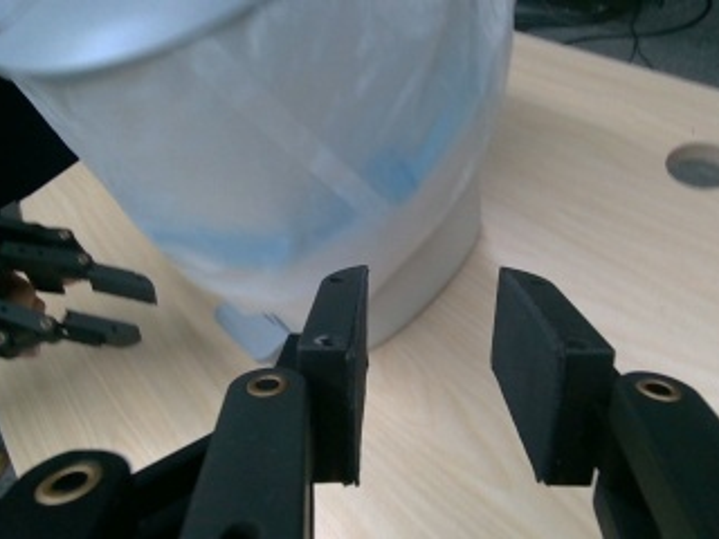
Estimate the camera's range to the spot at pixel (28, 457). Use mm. 378 millimeters.
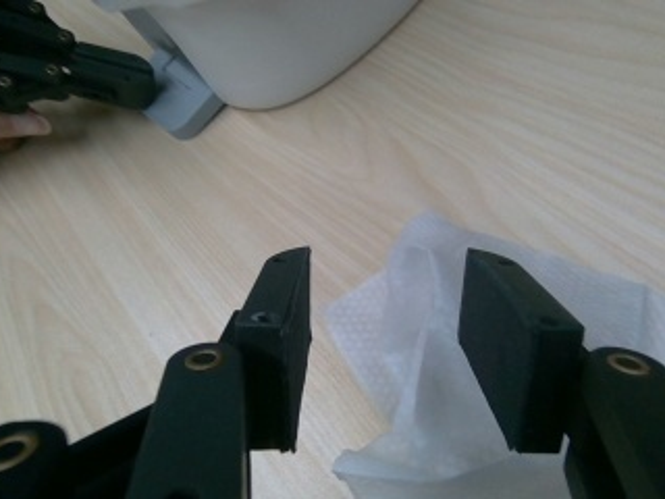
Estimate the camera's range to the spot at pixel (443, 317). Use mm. 177 millimeters.
